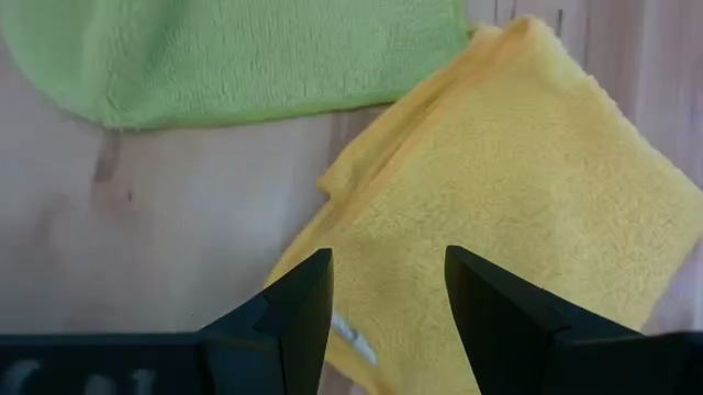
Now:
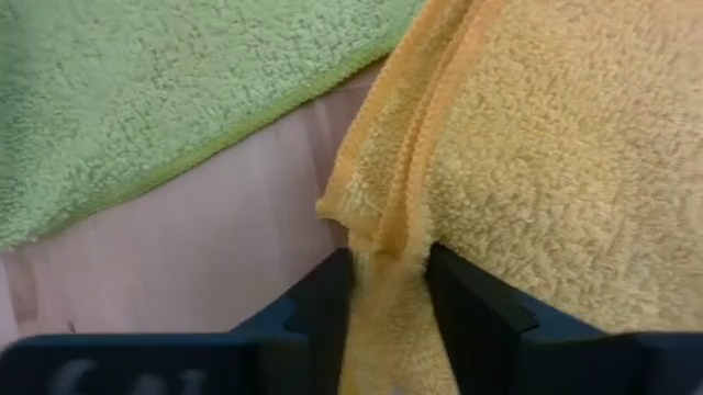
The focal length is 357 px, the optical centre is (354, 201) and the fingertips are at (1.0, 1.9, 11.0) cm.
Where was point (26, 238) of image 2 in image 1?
[134, 126]
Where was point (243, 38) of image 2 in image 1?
[313, 61]
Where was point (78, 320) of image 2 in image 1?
[136, 192]
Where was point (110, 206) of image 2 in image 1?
[193, 128]
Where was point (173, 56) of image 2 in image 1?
[268, 53]
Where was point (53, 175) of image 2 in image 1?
[168, 94]
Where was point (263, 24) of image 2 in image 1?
[328, 58]
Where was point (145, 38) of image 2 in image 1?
[255, 36]
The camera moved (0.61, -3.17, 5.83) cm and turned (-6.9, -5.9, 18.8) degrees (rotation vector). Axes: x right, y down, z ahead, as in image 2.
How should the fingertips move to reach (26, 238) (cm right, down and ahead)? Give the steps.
In image 1: (134, 126)
Lens distortion: small
Without the rotation = (134, 126) rotated by (6.9, 5.9, -18.8) degrees = (159, 154)
Parallax in x = 159 - 26 = 133 px
Pixels from centre = 159 - 354 = -195 px
Depth = (focal length * move right - pixels from centre * move ahead) / parallax = (357 * 0.61 - (-195) * 5.83) / 133 = (217.77 - (-1136.85)) / 133 = 1354.62 / 133 = 10.2 cm
Right of the camera = (x - centre x) * depth / focal length = (26 - 354) * 10.2 / 357 = -9.4 cm
Down from the camera = (y - centre y) * depth / focal length = (238 - 201) * 10.2 / 357 = 1.1 cm
Offset = (right, down, depth) - fingertips = (-9.4, 1.1, 10.2) - (1.0, 1.9, 11.0) = (-10.4, -0.8, -0.8) cm
Between the fingers? no
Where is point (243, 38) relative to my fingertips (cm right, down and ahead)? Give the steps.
In image 1: (313, 61)
Lens distortion: small
Without the rotation = (313, 61) rotated by (6.9, 5.9, -18.8) degrees = (296, 28)
Parallax in x = 296 - 243 = 53 px
Pixels from centre = 296 - 354 = -58 px
Depth = (focal length * move right - pixels from centre * move ahead) / parallax = (357 * 0.61 - (-58) * 5.83) / 53 = (217.77 - (-338.14)) / 53 = 555.91 / 53 = 10.5 cm
Right of the camera = (x - centre x) * depth / focal length = (243 - 354) * 10.5 / 357 = -3.3 cm
Down from the camera = (y - centre y) * depth / focal length = (38 - 201) * 10.5 / 357 = -4.8 cm
Offset = (right, down, depth) - fingertips = (-3.3, -4.8, 10.5) - (1.0, 1.9, 11.0) = (-4.3, -6.7, -0.5) cm
Between the fingers? no
